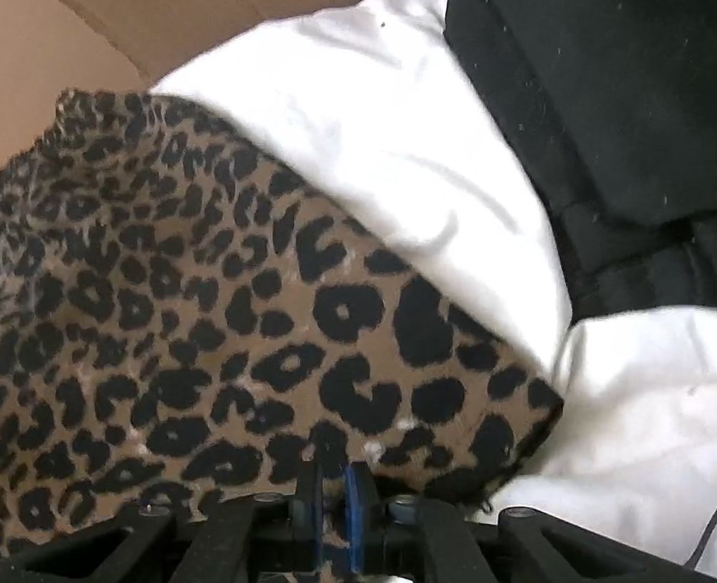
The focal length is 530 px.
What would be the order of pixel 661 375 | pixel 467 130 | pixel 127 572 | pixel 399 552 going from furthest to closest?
pixel 467 130 > pixel 661 375 > pixel 399 552 > pixel 127 572

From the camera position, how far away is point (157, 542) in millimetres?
69

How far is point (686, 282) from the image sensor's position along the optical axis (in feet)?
0.566

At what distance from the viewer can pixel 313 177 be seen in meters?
0.264

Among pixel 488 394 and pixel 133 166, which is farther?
pixel 133 166

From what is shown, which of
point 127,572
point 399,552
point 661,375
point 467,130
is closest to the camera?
point 127,572

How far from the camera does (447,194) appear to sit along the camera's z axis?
0.226 m

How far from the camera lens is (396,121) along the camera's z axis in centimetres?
26.2

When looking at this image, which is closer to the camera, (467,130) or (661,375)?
(661,375)

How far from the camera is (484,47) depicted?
25.0cm

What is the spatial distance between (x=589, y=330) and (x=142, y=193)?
0.850 ft

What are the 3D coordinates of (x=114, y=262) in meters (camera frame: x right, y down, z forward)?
(-0.136, -0.019, 0.276)

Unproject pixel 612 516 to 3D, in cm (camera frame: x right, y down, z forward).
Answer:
(8.0, 6.8, 14.0)

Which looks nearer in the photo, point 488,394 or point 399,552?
point 399,552

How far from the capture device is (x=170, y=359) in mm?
237

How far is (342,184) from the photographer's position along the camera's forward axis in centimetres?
25.3

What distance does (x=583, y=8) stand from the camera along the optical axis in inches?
8.27

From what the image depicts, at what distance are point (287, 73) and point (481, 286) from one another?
0.204m

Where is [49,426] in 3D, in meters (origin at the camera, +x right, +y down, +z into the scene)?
(-0.162, 0.066, 0.236)

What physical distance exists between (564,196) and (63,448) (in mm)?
260

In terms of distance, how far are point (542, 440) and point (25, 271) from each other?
12.55 inches

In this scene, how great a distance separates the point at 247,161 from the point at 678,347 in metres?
0.216

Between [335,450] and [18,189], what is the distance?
326mm
